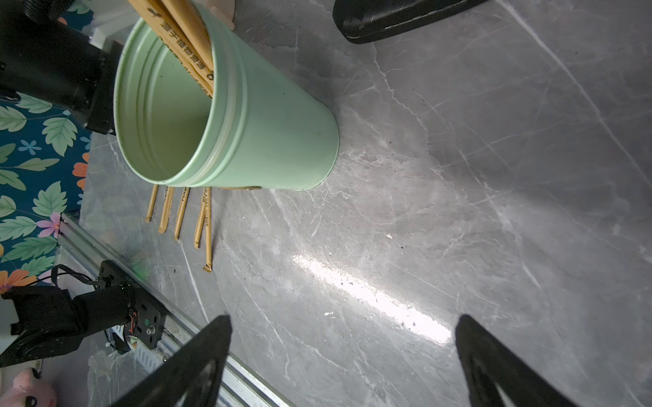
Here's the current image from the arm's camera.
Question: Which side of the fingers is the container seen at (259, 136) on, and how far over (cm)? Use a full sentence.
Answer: To line the gripper up with the container seen at (259, 136), it needs to move 5.1 cm to the left.

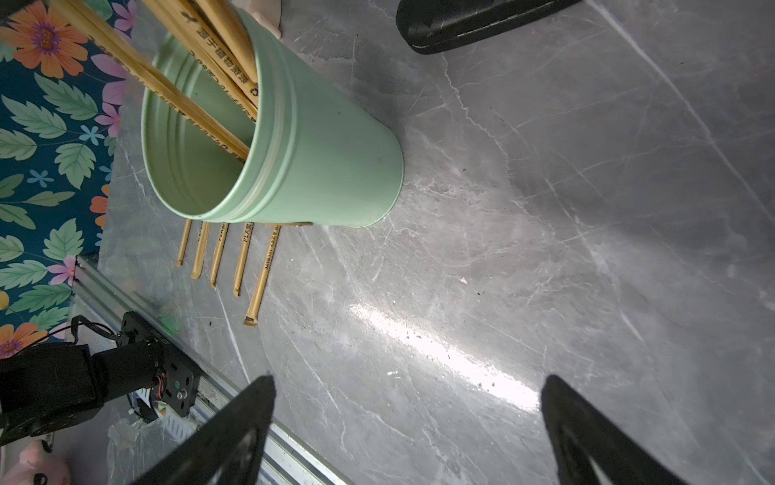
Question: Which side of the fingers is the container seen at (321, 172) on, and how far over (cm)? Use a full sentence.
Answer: To line the gripper up with the container seen at (321, 172), it needs to move 4.7 cm to the left.

